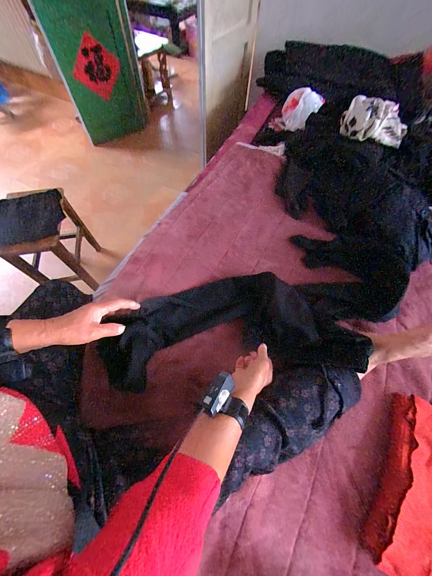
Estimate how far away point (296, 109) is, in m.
0.94
